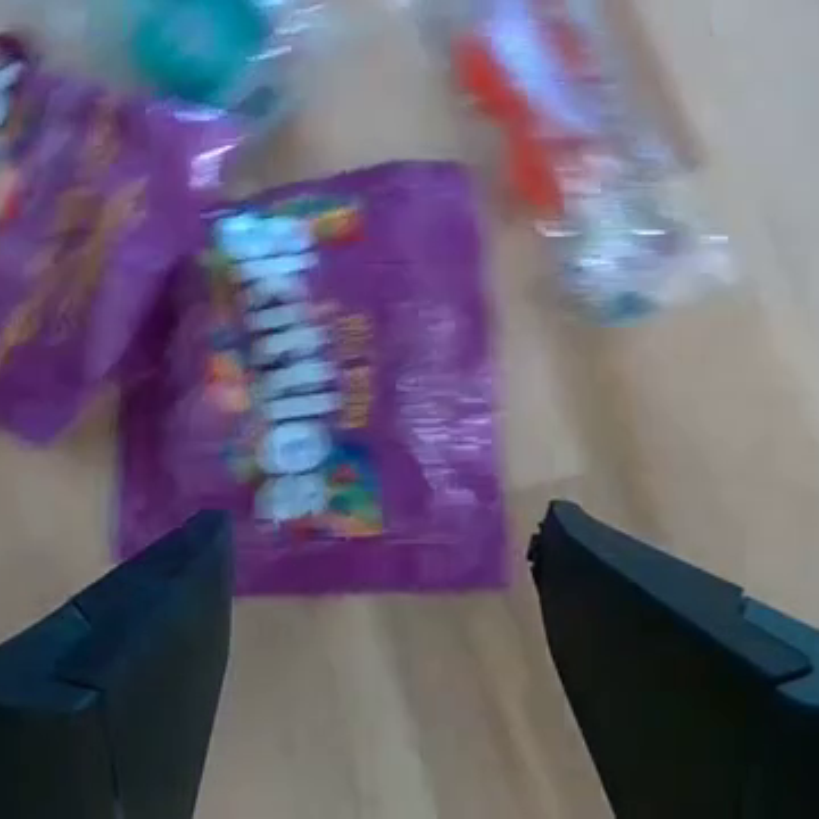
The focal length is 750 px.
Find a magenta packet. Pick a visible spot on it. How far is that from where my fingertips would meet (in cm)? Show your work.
Where the fingertips would meet: at (390, 538), depth ~ 10.9 cm
Magenta packet: at (305, 422), depth ~ 13.5 cm
Ahead = object depth - fingertip depth = 13.5 - 10.9 = 2.6 cm
Right of the fingertips ~ -1.3 cm
Down from the fingertips ~ -1.7 cm
Distance = sqrt(ahead**2 + right**2 + down**2) = sqrt(2.6**2 + (-1.3)**2 + (-1.7)**2) = 3.4 cm
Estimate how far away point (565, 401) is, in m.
0.141
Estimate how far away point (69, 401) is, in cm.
13.9
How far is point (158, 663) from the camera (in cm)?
7.0
